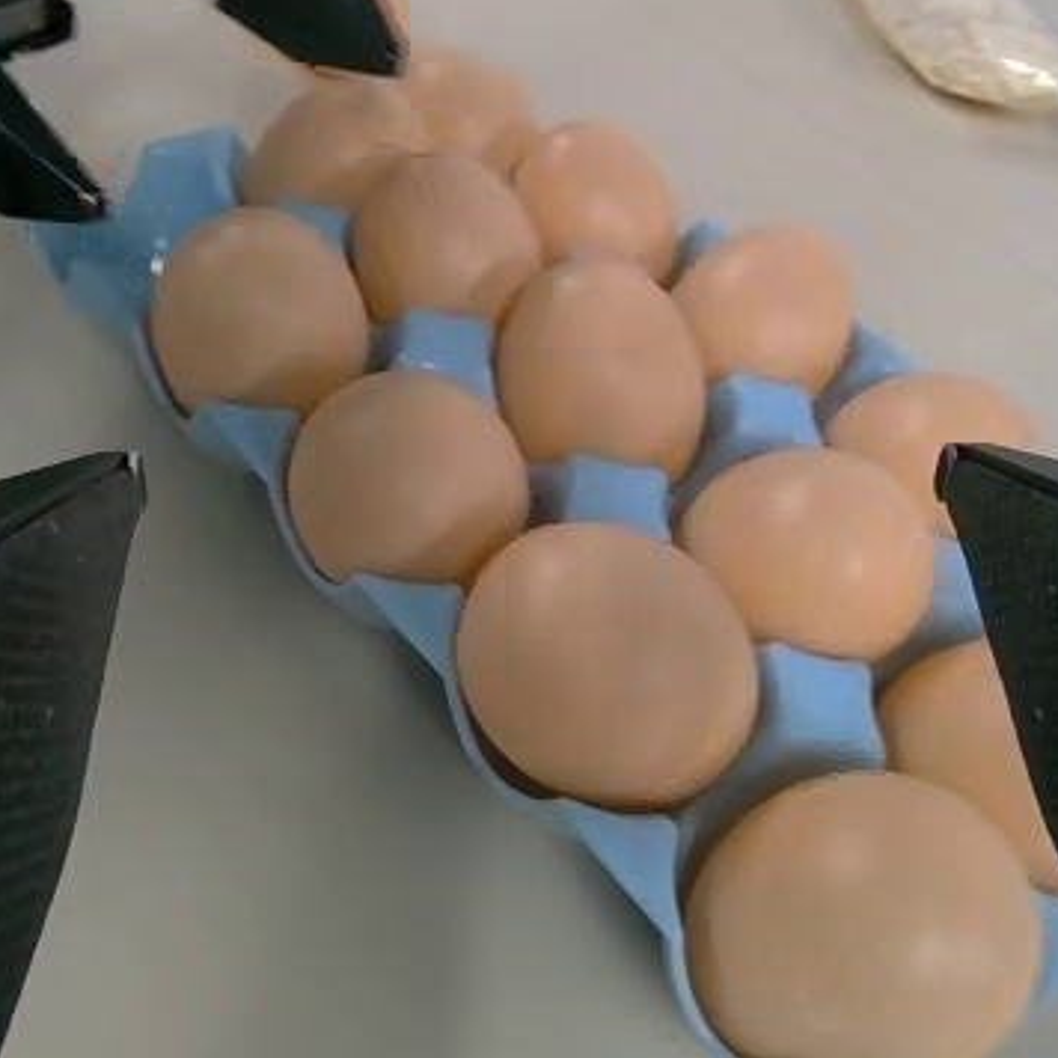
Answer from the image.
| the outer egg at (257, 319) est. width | 3.9 cm |
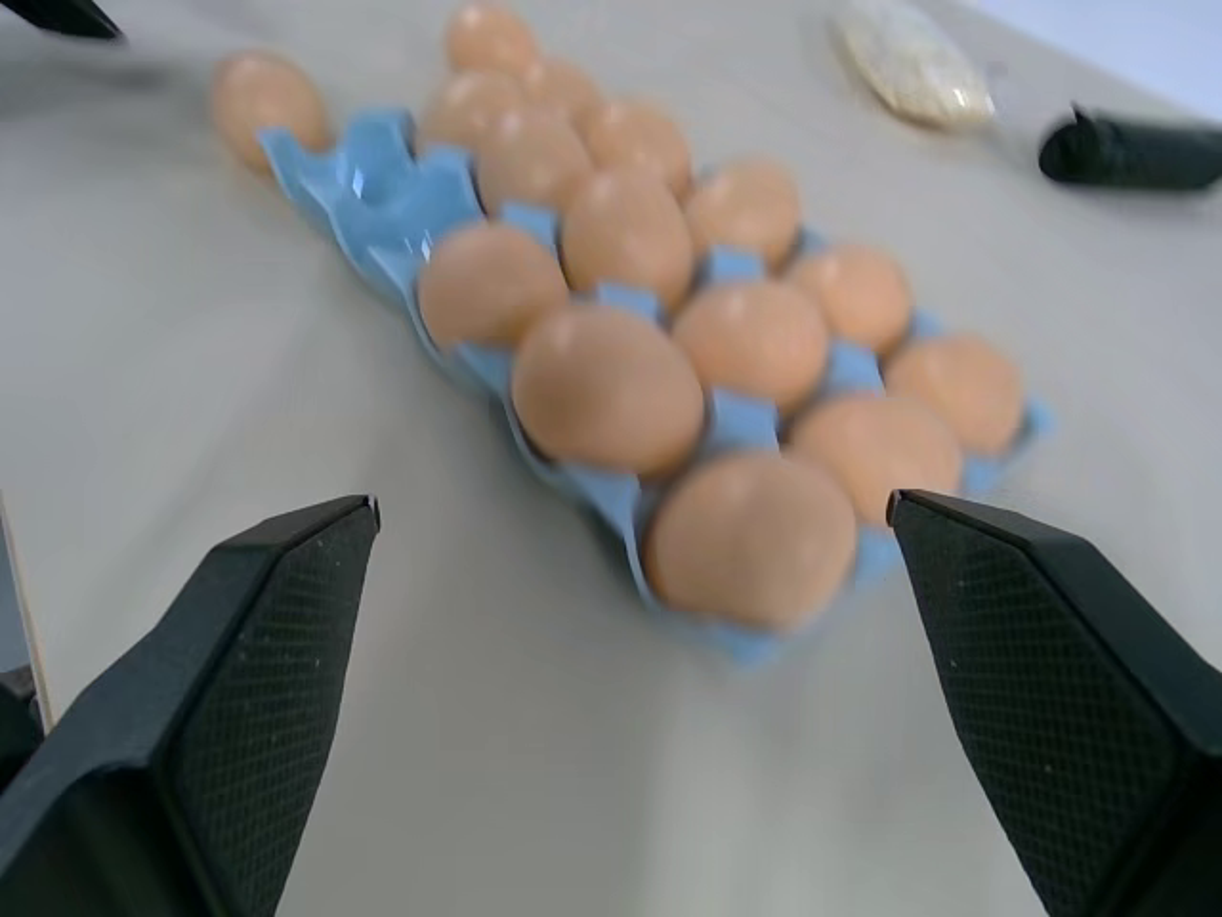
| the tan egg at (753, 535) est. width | 4.3 cm |
